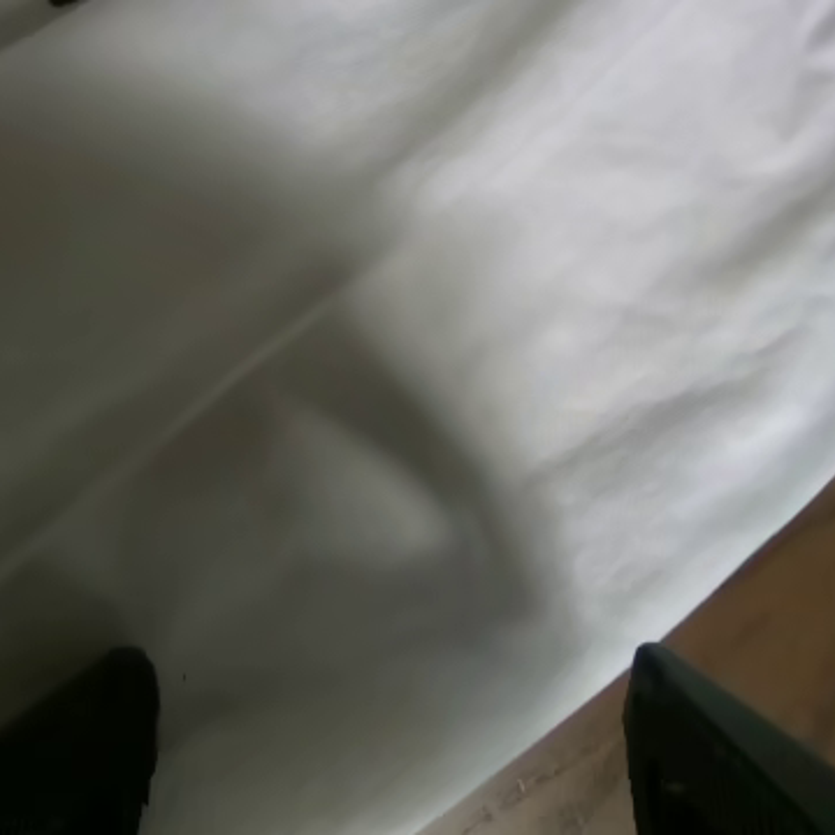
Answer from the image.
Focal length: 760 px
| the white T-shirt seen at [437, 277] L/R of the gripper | Right |
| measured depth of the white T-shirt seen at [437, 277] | 0.11 m |
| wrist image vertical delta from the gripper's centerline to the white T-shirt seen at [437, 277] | 0.04 m up |
